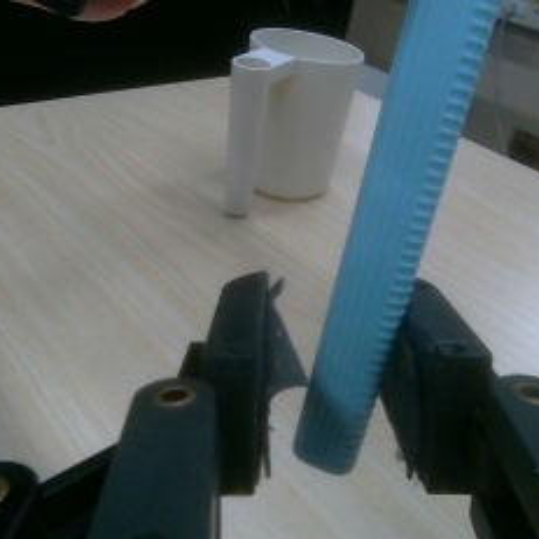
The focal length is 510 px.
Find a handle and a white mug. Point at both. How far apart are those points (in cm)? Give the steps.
Handle: at (260, 66), depth ≈ 28.5 cm
White mug: at (295, 75), depth ≈ 30.2 cm
Difference across the image ≈ 2.0 cm
Depth difference = 30.2 - 28.5 = 1.7 cm
Distance = √(difference across the image² + depth difference²) = √(2.0² + 1.7²) = 2.6 cm
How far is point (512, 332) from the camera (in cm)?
28.6
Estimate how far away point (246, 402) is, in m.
0.07
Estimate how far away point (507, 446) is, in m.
0.07
